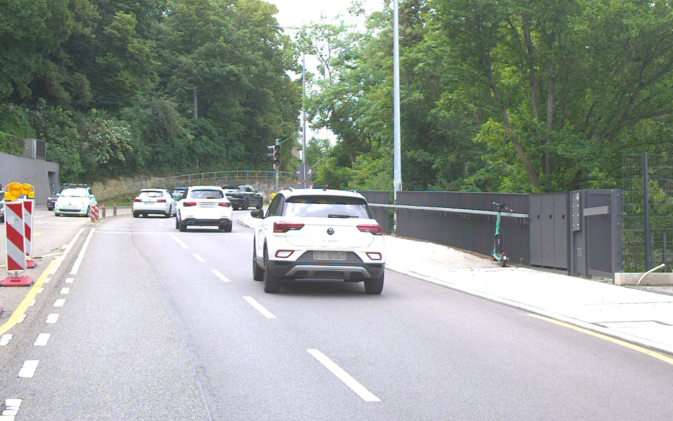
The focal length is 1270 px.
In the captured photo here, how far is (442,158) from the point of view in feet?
145

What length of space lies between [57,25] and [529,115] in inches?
2280

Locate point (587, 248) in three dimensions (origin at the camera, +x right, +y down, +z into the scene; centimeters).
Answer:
(444, 67, 2244)

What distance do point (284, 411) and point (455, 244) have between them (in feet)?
74.5

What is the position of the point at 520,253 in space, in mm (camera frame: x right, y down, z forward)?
(3775, 880, 26043)

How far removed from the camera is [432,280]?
72.9 ft

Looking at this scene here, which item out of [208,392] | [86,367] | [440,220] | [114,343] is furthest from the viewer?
[440,220]

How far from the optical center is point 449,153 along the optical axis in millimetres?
44524

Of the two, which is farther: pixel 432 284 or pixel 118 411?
pixel 432 284

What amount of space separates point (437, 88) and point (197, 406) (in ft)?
118

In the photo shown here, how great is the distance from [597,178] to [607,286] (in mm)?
6578

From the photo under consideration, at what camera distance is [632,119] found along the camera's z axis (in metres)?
25.8

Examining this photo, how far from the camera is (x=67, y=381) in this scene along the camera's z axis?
987 cm

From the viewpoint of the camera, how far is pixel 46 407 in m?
8.72

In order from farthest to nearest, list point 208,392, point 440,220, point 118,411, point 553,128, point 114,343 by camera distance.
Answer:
1. point 440,220
2. point 553,128
3. point 114,343
4. point 208,392
5. point 118,411

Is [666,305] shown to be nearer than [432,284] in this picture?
Yes

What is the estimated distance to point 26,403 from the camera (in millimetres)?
8887

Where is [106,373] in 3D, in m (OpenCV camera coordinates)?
(-1.88, 1.33, 10.37)

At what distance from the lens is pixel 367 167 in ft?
214

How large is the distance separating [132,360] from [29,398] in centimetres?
206

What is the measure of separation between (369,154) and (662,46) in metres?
48.1

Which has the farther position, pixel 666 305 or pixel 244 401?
pixel 666 305

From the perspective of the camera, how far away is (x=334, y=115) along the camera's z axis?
205 ft
